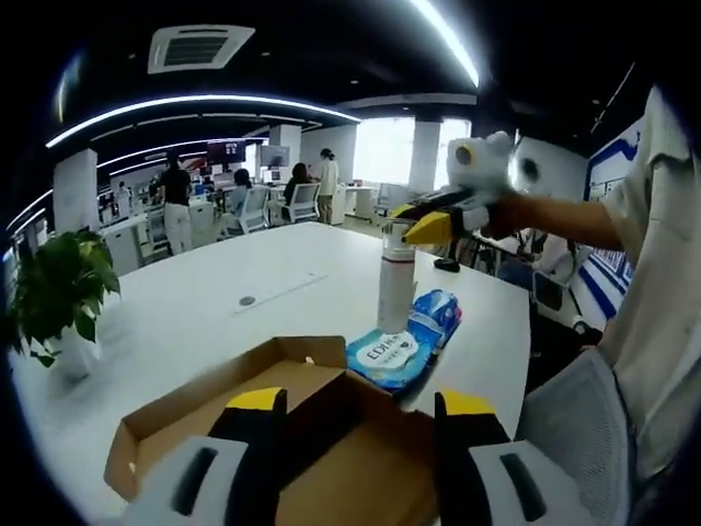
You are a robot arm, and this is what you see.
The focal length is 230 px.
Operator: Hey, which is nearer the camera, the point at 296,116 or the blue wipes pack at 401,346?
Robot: blue wipes pack at 401,346
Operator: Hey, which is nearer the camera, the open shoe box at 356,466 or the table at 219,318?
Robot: open shoe box
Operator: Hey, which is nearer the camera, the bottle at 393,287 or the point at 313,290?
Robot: bottle at 393,287
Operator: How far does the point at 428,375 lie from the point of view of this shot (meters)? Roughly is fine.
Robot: 0.36
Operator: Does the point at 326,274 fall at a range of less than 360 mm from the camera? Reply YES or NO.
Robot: NO
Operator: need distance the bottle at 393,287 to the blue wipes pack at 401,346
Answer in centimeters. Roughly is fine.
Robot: 17
